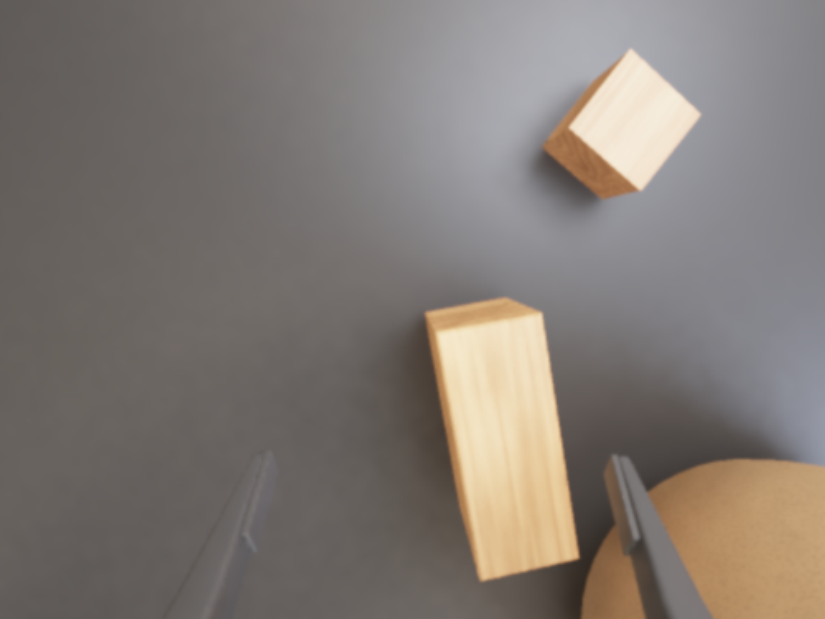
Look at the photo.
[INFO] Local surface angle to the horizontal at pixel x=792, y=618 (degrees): 88
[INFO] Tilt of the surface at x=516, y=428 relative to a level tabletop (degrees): 0
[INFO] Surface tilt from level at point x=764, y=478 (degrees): 77
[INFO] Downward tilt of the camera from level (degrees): 83
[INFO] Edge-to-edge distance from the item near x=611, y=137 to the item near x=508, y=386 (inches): 2
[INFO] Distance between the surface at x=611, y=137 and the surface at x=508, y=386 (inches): 4
